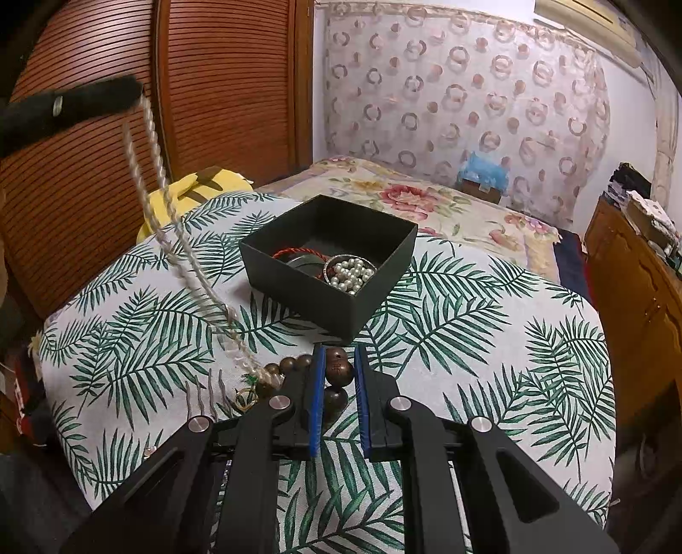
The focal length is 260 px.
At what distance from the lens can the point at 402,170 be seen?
6.447ft

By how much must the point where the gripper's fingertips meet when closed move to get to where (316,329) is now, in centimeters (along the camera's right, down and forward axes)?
(-2.2, 0.0, 10.0)

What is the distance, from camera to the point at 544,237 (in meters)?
0.94

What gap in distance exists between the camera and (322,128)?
6.723 feet

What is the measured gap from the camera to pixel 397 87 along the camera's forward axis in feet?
5.05

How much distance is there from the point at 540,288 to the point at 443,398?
0.21m

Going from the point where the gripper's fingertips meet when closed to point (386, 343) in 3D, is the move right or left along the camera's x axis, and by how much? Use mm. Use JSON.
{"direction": "right", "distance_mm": 39}

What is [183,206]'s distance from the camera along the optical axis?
592 millimetres

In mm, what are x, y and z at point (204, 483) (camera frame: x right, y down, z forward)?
(-36, 52, 48)

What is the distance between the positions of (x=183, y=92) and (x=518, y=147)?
6.645 feet

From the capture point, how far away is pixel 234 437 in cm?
6.7

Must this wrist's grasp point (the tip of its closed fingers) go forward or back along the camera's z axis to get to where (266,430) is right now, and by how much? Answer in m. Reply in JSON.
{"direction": "back", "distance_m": 0.064}

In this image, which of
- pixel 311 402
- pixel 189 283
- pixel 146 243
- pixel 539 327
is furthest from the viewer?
pixel 146 243

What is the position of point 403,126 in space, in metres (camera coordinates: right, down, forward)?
(0.495, -1.260, 1.732)

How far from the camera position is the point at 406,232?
26.2 cm

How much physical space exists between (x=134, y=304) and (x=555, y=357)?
471mm

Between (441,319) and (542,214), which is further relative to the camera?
(542,214)

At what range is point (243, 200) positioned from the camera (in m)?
0.43

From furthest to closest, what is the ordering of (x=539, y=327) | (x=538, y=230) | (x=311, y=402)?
(x=538, y=230) > (x=539, y=327) > (x=311, y=402)

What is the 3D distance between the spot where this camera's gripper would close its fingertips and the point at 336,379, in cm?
1.7

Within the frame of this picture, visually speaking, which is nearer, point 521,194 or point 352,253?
point 352,253

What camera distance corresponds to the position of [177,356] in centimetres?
20.0

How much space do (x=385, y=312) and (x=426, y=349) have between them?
0.05 m

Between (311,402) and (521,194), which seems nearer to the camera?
(311,402)

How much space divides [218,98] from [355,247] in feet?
3.13

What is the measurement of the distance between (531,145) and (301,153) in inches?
63.27

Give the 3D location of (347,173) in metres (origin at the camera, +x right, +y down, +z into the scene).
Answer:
(0.039, -0.585, 1.254)
